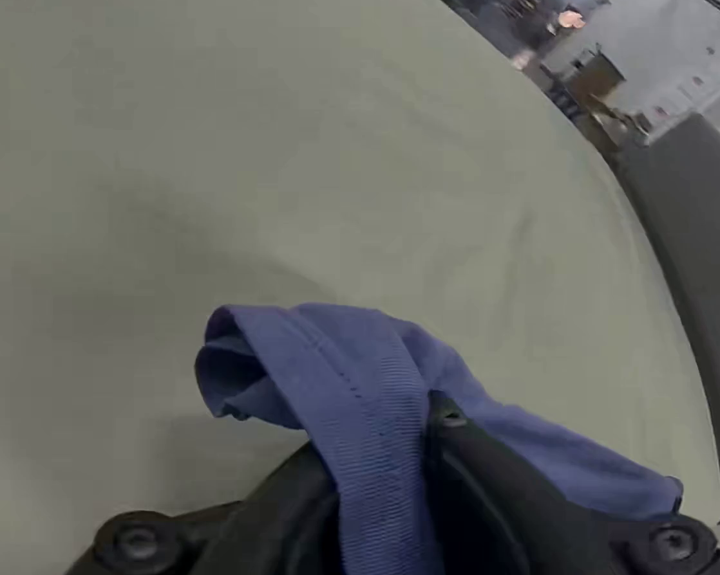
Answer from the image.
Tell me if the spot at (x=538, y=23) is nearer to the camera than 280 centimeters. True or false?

False.

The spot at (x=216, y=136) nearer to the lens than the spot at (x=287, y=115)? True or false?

True.

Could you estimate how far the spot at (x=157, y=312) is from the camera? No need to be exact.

17 centimeters.

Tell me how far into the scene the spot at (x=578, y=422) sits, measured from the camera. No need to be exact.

32 centimeters.

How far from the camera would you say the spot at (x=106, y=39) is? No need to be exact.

20 centimeters.

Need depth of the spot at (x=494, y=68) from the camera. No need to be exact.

83 centimeters.

